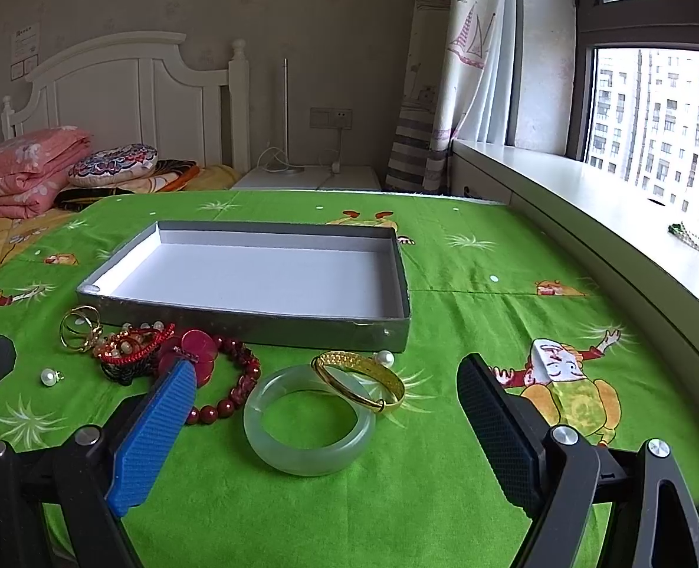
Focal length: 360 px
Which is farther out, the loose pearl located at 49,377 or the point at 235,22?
The point at 235,22

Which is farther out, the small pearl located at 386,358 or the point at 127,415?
The small pearl located at 386,358

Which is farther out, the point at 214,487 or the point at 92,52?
The point at 92,52

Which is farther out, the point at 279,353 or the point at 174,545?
The point at 279,353

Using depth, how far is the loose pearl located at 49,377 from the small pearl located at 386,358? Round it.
About 26 centimeters

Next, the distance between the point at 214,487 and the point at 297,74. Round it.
About 150 centimeters

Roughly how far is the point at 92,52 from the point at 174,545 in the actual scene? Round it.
About 193 centimeters

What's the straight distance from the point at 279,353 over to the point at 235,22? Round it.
About 151 centimeters

